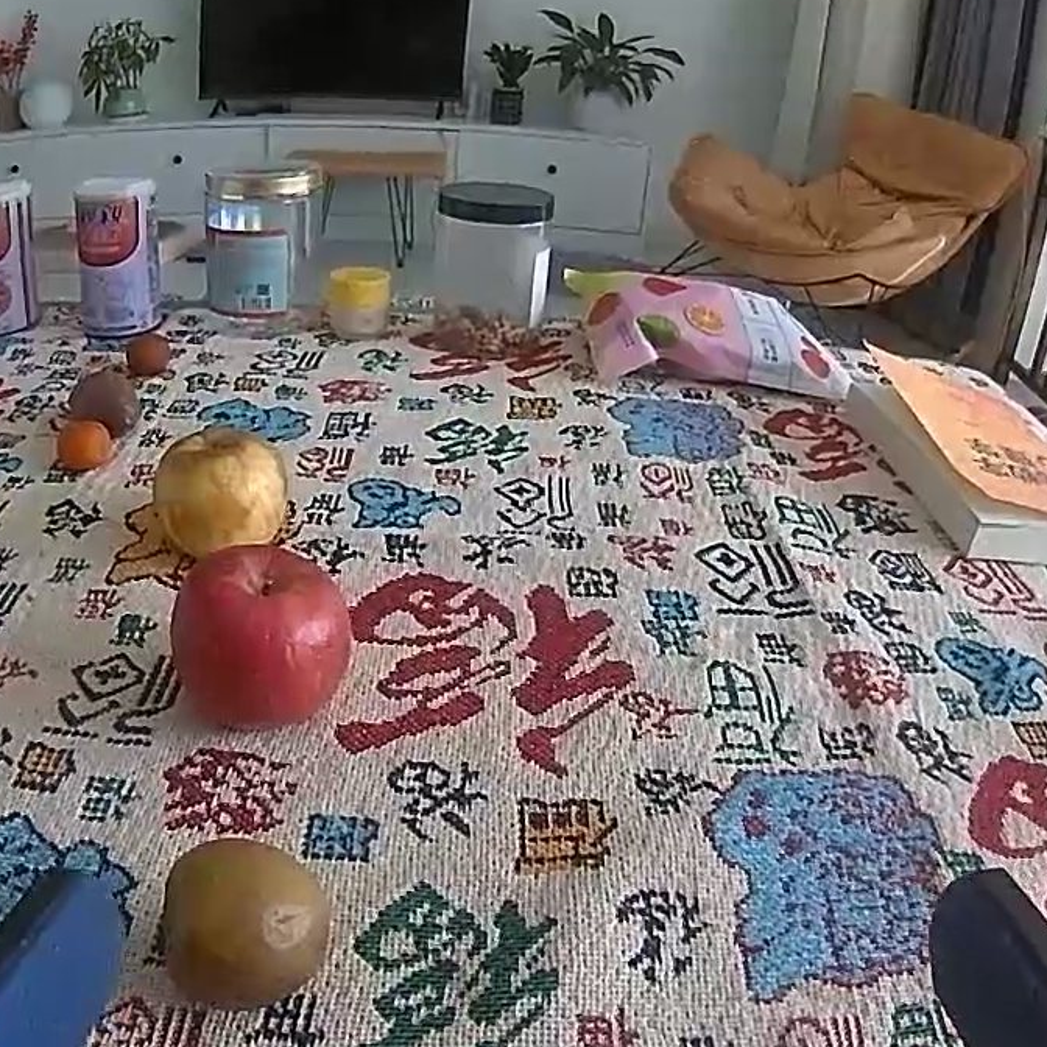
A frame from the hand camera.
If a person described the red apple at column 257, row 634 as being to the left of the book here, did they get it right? Yes.
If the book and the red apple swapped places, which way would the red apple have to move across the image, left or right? Right.
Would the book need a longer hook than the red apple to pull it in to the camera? Yes.
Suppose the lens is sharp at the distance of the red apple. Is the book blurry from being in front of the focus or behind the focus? Behind the focus.
